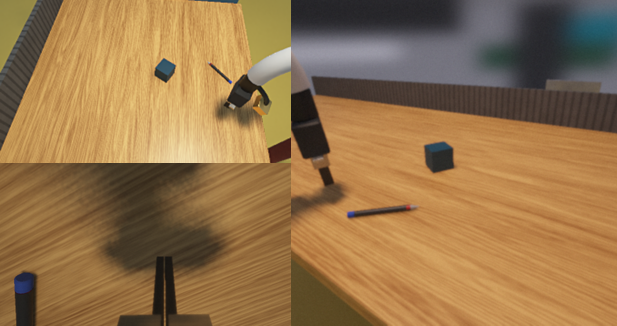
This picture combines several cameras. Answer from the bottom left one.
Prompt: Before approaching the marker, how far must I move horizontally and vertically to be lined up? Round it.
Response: 12 centimeters to the left and 5 centimeters down should do it.

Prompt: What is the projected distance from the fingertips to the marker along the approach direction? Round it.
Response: Still 1 centimeter.

